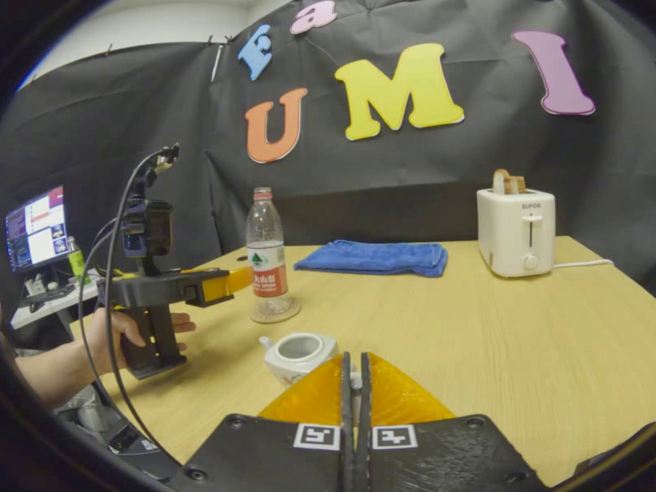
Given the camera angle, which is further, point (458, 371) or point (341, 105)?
point (341, 105)

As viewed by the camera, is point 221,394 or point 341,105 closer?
point 221,394

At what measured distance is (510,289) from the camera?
34.1cm

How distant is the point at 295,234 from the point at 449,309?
684 mm

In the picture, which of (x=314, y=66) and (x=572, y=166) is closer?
(x=572, y=166)

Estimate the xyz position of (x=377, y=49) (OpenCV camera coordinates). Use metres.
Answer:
(0.127, -0.700, 0.577)

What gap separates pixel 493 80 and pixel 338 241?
68.0 centimetres

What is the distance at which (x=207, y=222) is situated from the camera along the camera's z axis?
115.8 centimetres

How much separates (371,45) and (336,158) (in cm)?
47.0

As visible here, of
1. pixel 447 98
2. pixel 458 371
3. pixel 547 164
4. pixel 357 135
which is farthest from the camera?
pixel 357 135

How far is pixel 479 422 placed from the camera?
0.06 m

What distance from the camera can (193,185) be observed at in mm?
1096

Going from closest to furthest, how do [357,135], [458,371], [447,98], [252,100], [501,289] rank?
[458,371]
[501,289]
[447,98]
[357,135]
[252,100]

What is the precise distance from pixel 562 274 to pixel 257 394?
522 mm

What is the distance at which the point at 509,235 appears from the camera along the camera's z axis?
0.35 metres

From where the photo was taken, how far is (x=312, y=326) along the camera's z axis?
371mm

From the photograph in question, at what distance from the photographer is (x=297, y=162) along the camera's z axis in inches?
33.80

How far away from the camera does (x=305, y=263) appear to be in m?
0.65

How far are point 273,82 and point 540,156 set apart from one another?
40.11 inches

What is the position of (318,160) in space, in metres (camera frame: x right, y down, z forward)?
(-0.037, -0.316, 0.811)

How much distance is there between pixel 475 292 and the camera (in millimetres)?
368

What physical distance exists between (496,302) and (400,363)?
0.19m

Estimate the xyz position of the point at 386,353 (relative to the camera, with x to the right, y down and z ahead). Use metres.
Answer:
(0.065, 0.144, 0.276)
